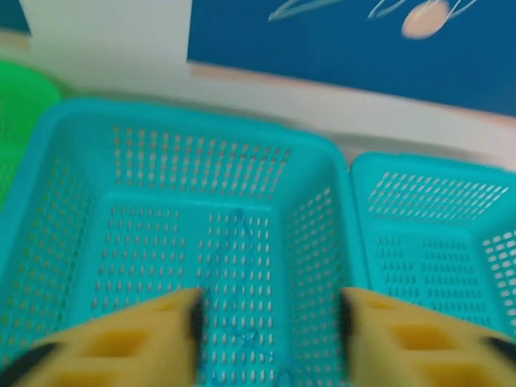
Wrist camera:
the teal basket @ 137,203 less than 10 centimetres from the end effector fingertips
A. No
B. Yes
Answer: A
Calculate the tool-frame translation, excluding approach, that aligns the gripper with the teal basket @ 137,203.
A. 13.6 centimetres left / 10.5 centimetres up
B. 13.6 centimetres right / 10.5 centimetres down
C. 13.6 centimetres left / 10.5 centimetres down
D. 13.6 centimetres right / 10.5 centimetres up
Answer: C
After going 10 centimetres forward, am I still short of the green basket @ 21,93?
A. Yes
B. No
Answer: A
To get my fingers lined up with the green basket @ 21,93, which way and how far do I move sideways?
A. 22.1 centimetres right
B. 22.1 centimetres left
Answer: B
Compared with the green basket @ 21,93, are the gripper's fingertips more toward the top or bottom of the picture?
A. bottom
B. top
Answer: A
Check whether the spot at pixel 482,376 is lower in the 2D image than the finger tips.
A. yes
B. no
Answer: A
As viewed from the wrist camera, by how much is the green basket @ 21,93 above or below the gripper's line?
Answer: 0.9 centimetres up
